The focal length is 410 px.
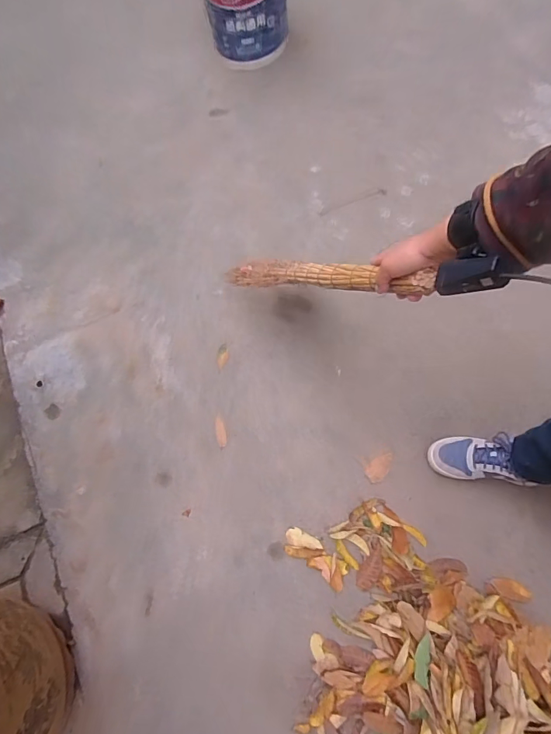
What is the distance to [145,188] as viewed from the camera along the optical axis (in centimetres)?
133.0

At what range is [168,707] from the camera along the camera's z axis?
764mm

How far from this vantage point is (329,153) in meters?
1.311

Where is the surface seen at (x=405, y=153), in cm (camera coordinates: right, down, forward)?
(37.6, -60.4, 126.2)

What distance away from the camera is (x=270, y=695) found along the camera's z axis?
0.748 meters

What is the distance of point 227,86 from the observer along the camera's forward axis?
150.3 cm

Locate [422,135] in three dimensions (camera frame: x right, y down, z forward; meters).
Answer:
(0.430, -0.664, 1.282)

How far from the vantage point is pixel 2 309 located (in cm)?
119.3

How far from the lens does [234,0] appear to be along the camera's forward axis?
1314 mm

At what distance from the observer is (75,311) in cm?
117.4

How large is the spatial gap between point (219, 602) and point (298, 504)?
0.270m

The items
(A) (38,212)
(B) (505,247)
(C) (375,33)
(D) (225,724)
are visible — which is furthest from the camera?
(C) (375,33)

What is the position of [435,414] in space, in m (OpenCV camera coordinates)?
(0.369, 0.119, 0.939)

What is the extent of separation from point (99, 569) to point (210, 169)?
1.171 metres

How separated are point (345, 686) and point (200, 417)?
0.645 m

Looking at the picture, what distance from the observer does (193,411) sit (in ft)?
3.301

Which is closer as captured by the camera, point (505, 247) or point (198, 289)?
point (505, 247)

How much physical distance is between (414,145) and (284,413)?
0.893 m

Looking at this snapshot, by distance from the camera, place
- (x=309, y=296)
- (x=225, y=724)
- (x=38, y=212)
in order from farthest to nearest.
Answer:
1. (x=38, y=212)
2. (x=309, y=296)
3. (x=225, y=724)

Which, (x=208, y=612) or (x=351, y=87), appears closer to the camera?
(x=208, y=612)

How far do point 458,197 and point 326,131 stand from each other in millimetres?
472

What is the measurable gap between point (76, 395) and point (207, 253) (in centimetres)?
53.1

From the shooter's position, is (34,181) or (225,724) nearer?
(225,724)
